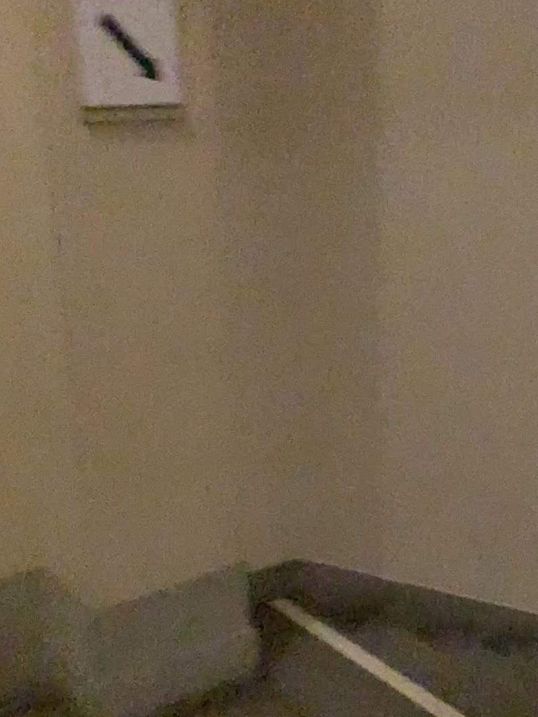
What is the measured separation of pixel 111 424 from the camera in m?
2.34

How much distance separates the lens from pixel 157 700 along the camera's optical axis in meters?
2.54

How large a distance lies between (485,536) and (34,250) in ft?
6.36

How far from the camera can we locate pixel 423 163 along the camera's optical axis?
3.15m

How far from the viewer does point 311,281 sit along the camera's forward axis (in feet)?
9.92

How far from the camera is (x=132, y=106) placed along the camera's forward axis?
87.6 inches

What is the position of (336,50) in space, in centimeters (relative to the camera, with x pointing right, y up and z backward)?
(18, 80, -292)

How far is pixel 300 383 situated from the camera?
3.08 meters

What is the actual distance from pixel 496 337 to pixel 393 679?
1253mm

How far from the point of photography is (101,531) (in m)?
2.38

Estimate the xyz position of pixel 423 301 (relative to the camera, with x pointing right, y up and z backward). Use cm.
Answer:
(46, 17, -326)

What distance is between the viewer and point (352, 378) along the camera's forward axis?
317cm

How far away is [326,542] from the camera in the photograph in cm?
325

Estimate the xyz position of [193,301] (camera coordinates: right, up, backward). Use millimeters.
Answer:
(-161, 122, -2395)
